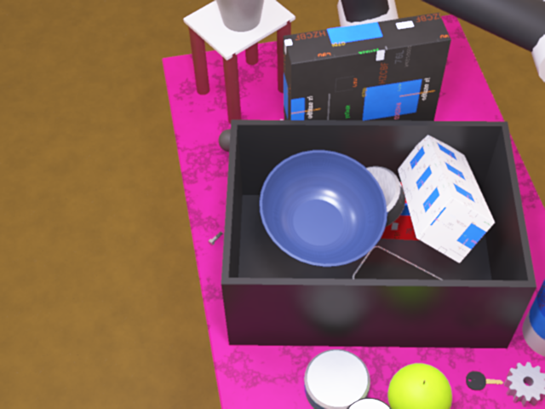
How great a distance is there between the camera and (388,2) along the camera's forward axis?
1318 mm

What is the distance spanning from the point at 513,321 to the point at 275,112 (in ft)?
1.747

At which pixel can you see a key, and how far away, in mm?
[479,381], 1148 mm

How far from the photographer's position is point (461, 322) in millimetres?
1117

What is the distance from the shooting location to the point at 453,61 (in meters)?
1.485

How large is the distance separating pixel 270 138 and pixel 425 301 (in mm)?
320

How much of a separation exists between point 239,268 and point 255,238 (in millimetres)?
57

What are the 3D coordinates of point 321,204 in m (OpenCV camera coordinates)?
(0.066, -0.001, 1.161)

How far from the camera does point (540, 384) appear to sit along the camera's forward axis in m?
1.124

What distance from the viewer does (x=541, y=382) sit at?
44.33 inches

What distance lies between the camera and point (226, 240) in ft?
3.552

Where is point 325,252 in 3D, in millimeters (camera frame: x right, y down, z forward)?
(69, 63, 1128)

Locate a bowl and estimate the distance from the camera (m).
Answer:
[323, 208], 1.158 m

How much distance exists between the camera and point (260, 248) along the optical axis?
1272mm

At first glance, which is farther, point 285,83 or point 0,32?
point 0,32

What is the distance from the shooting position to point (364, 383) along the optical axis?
3.656 ft

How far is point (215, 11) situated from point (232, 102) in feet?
0.469

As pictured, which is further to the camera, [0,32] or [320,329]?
[0,32]

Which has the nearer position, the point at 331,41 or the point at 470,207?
the point at 470,207
